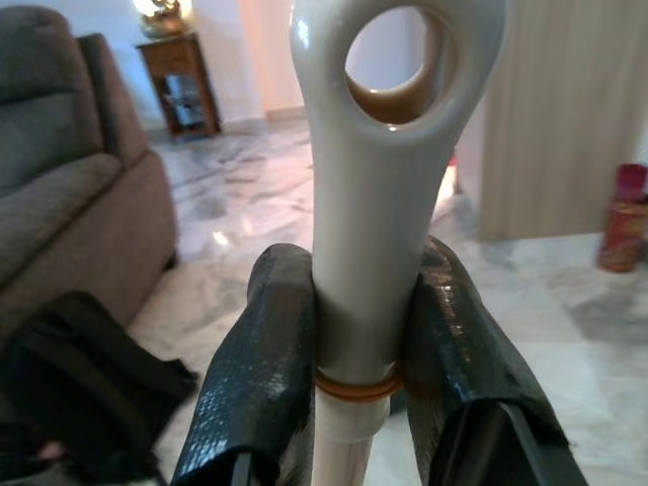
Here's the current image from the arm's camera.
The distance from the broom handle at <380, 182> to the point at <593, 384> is 107.1 cm.
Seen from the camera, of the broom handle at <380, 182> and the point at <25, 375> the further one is the point at <25, 375>.
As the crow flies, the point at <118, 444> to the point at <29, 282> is 38.8 cm.
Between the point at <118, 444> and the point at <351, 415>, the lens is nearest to the point at <351, 415>.
